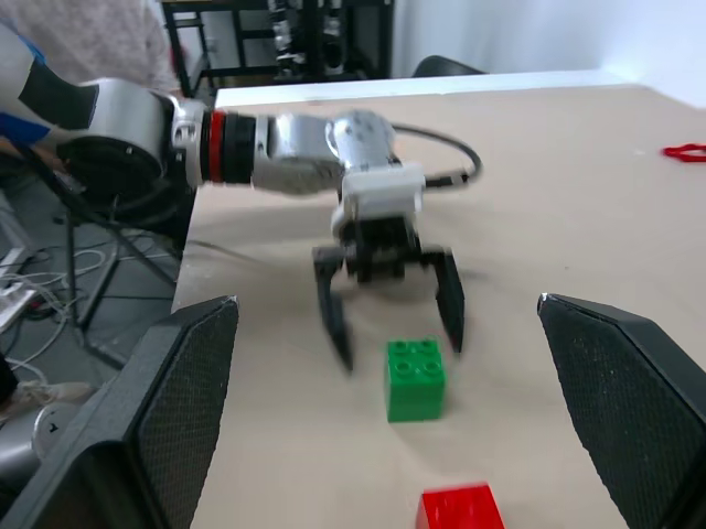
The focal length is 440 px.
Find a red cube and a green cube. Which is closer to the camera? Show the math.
Red cube: pixel (460, 509), depth ≈ 17.5 cm
Green cube: pixel (415, 379), depth ≈ 22.6 cm
Depths: 17.5 < 22.6
Closer to the camera: red cube
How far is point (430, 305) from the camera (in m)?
0.32
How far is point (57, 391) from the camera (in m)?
1.06
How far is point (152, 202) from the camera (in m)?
0.32
